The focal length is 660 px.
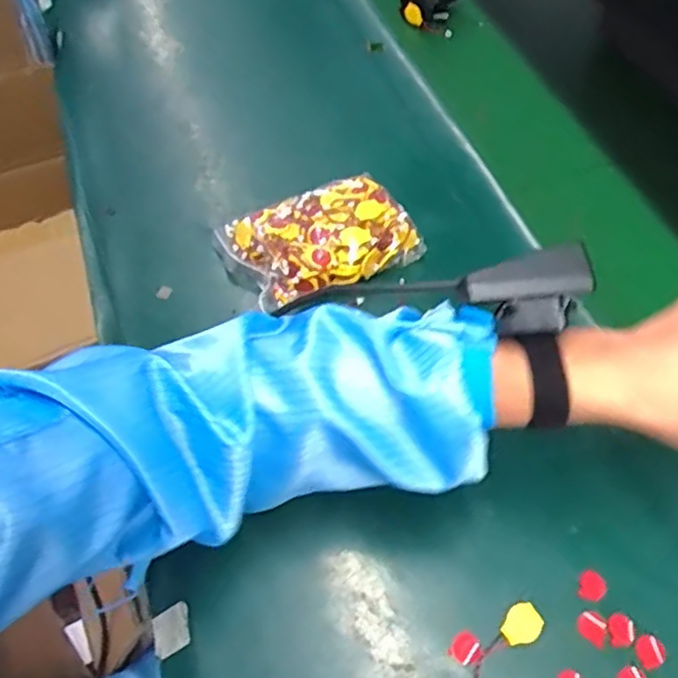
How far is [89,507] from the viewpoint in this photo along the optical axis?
299mm

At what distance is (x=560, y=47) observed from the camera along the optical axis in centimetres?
107.1

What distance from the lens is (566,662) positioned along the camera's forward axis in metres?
0.389

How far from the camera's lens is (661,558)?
1.370 ft

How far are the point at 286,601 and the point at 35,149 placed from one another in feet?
2.360

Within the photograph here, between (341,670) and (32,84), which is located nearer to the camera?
(341,670)

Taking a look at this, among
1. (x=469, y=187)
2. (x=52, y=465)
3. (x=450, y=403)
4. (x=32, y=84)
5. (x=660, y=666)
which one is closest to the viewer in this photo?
(x=52, y=465)

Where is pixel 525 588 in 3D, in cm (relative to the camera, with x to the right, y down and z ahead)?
(11.3, 15.0, 40.8)

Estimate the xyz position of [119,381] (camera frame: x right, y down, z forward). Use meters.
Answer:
(-0.102, 0.019, 0.321)

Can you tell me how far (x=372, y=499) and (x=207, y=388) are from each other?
145 mm

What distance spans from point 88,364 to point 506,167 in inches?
18.21

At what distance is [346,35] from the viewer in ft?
2.203

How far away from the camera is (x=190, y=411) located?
343 millimetres

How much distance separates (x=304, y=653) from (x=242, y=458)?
0.133 m

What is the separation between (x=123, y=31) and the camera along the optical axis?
2.292 feet

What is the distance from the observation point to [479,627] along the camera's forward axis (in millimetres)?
400

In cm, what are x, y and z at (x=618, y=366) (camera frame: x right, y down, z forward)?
(14.7, 1.4, 34.2)

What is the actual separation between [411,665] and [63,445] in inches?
9.27

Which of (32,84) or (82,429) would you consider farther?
(32,84)

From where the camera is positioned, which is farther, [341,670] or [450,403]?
[341,670]

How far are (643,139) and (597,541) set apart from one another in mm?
422

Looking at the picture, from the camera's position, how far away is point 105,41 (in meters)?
0.698

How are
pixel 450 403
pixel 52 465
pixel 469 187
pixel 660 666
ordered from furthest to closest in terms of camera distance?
1. pixel 469 187
2. pixel 660 666
3. pixel 450 403
4. pixel 52 465
